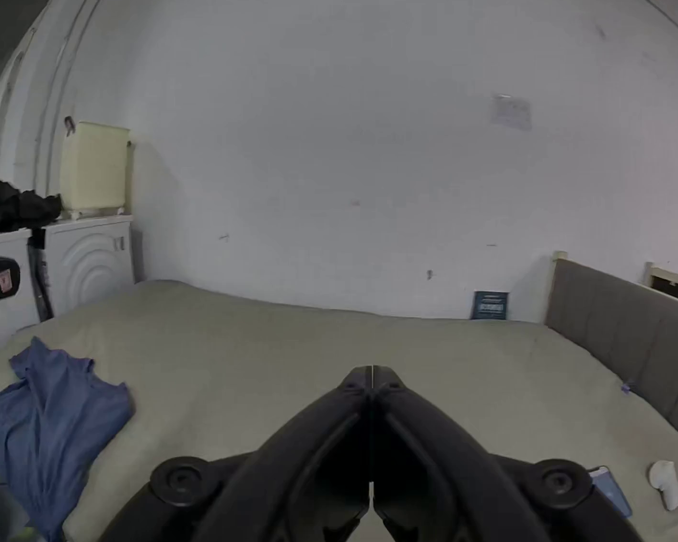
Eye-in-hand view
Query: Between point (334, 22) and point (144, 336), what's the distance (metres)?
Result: 1.526 m
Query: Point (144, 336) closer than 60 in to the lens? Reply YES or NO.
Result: YES
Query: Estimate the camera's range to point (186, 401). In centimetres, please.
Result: 52.2 cm
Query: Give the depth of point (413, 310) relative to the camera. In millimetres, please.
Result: 1195 mm
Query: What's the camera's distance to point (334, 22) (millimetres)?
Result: 943 mm
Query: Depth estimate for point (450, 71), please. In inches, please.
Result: 36.6 in
